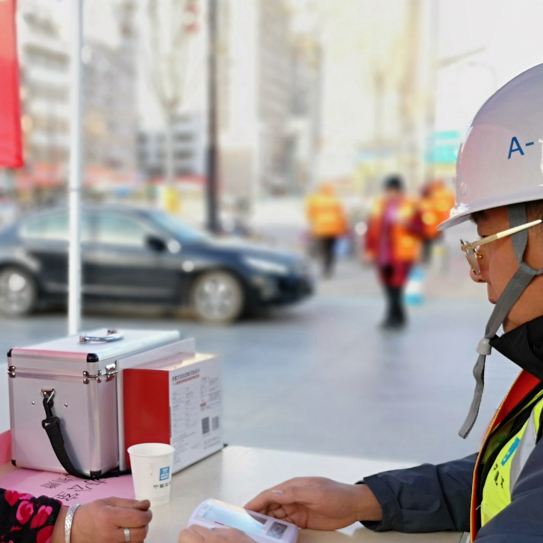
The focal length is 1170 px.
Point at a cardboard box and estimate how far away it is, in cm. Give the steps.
Pixel: (175, 405)
Endpoints: (159, 361), (195, 461)
Apparent span = √((195 − 159)² + (461 − 361)²) = 106 px
Actual span ≈ 18.1 cm
Depth = focal length × actual span ÷ apparent span = 1170 × 18.1 ÷ 106 = 199.8 cm
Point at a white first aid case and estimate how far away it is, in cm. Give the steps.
Pixel: (75, 397)
Endpoints: (17, 466), (130, 331)
Apparent span = √((130 − 17)² + (466 − 331)²) = 176 px
Actual span ≈ 29.0 cm
Depth = focal length × actual span ÷ apparent span = 1170 × 29.0 ÷ 176 = 192.8 cm
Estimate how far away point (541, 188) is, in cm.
123.5
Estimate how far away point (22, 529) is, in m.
1.572
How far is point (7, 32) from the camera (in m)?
2.509
